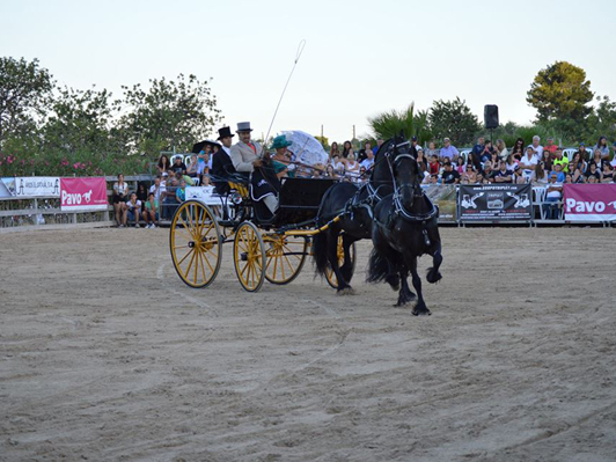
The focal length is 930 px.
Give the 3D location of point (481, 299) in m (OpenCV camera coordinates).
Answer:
(1.95, 0.77, 10.48)

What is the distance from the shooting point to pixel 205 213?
41.6ft

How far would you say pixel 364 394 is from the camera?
6007 millimetres

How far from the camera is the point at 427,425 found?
17.2ft

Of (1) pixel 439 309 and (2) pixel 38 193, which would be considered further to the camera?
(2) pixel 38 193

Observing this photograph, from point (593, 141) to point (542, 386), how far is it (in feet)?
116

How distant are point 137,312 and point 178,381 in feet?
11.8

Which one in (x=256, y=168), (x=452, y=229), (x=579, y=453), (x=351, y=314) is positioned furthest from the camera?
(x=452, y=229)

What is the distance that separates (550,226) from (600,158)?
204 cm

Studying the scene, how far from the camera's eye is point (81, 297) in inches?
447

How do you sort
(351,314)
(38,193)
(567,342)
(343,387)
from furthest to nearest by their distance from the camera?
(38,193) > (351,314) > (567,342) > (343,387)

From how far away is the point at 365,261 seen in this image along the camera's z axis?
15.6m

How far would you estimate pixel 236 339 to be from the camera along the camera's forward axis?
27.0 ft

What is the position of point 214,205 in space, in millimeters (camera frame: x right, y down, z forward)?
(-2447, -669, 24480)

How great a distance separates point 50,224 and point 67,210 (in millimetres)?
616

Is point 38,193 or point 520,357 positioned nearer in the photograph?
point 520,357

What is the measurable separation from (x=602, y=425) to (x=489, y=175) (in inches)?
720

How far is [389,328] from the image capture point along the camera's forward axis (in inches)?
341

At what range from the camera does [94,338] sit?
8321mm

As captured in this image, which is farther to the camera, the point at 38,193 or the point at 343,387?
the point at 38,193

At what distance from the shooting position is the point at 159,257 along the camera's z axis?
17.0 m

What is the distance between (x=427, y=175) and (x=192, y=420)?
18813 mm

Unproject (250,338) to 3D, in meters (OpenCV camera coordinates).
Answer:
(-0.51, 0.96, 8.27)
